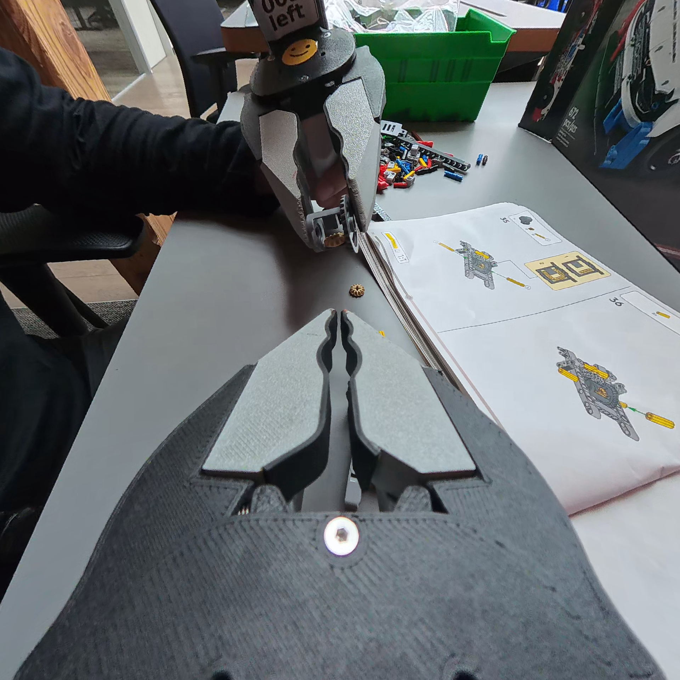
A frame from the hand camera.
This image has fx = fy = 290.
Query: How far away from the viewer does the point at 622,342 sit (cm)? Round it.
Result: ~20 cm.
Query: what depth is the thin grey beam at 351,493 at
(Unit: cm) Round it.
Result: ~15 cm.
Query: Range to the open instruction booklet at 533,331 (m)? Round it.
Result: ~0.21 m.
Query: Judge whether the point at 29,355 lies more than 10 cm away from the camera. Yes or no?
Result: Yes.
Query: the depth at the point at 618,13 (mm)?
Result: ~313 mm.
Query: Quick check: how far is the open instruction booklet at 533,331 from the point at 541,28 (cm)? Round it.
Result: ~70 cm.
